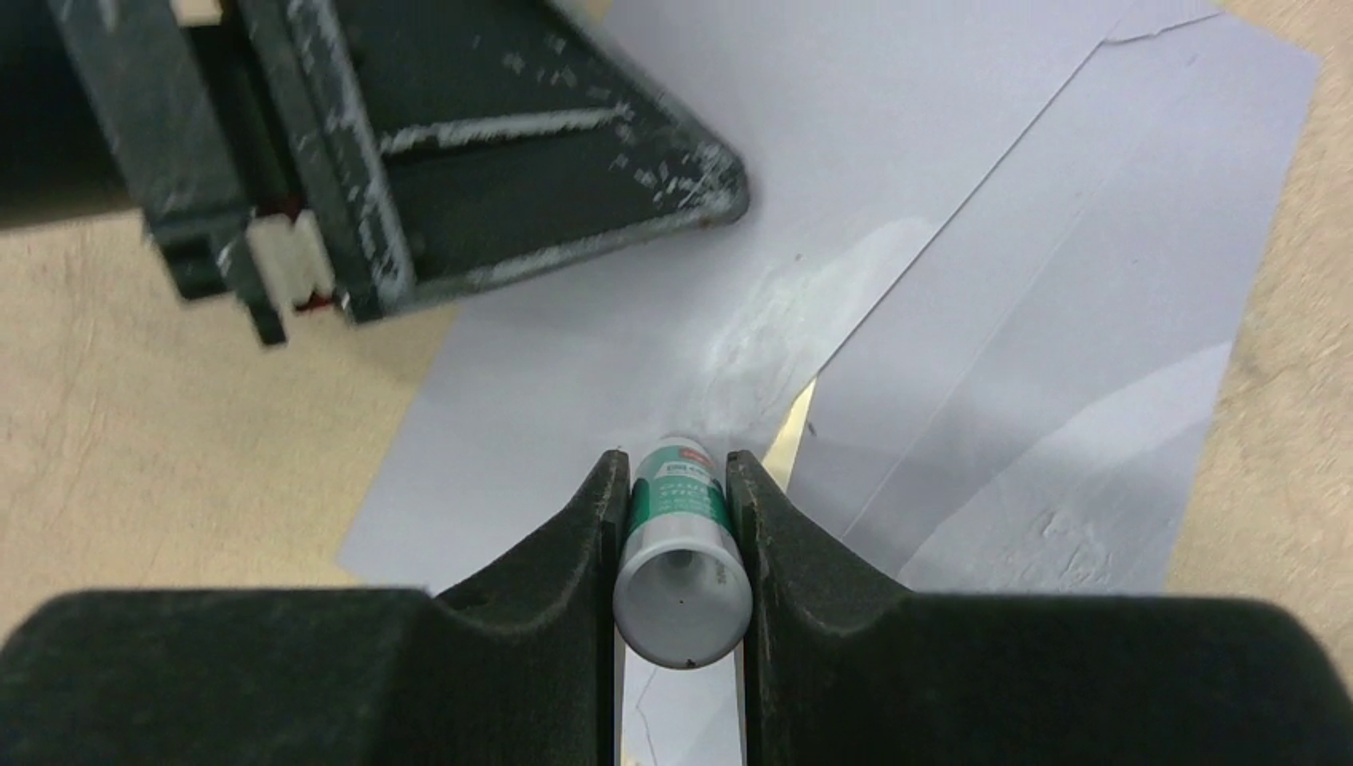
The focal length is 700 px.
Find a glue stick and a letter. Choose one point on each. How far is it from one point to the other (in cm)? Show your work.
Glue stick: pixel (683, 551), depth ~ 10.5 cm
Letter: pixel (1021, 335), depth ~ 15.3 cm
Offset in the image plane ~ 8.3 cm
Depth offset = 15.3 - 10.5 = 4.8 cm
Total distance = sqrt(offset in the image plane**2 + depth offset**2) = sqrt(8.3**2 + 4.8**2) = 9.6 cm
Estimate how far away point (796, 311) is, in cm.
16.0
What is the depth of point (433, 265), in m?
0.11
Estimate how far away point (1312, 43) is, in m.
0.13
